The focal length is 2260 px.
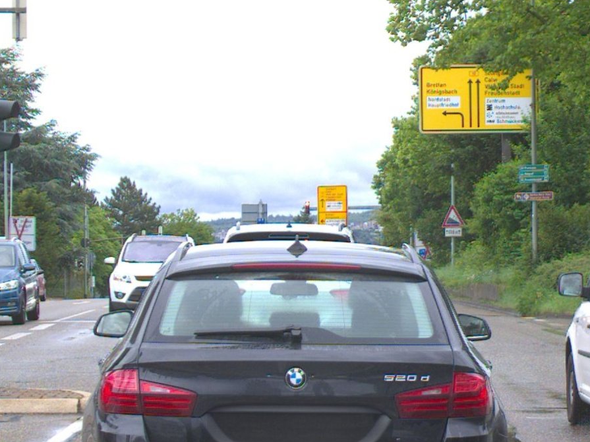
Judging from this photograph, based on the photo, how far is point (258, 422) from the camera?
28.9 ft

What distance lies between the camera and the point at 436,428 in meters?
8.82

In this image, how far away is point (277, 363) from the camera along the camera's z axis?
8844 mm

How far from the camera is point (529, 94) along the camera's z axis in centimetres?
6729

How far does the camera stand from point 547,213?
2475 inches

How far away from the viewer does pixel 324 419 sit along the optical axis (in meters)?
8.82

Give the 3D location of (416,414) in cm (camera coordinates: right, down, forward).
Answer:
(48, 75, 881)

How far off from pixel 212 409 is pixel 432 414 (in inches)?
34.0

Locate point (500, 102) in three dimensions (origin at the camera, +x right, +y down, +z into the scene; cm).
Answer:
(614, -352, 6729)

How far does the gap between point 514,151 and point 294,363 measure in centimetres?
6142

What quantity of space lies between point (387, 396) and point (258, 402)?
19.8 inches

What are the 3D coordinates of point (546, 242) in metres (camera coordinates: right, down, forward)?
(6.44, 0.54, 57.81)

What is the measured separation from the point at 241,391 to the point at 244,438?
1.05 ft

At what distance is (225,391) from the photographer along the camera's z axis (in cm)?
878

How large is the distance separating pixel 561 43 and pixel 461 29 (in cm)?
319

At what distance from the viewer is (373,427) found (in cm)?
887

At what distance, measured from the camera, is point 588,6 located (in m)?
53.8
